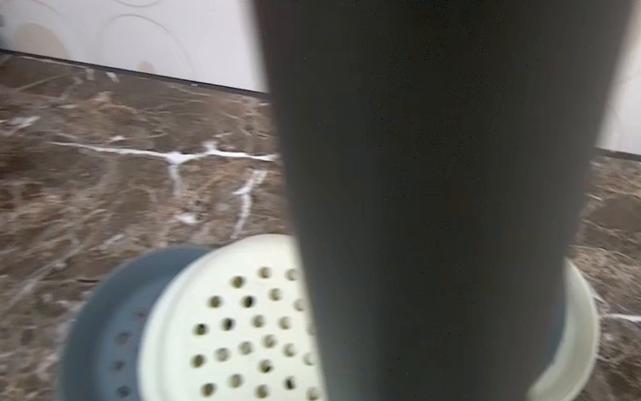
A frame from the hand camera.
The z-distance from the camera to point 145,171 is 38.5 cm.
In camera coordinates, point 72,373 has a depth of 23.0 cm.
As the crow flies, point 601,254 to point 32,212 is 41.0 cm.
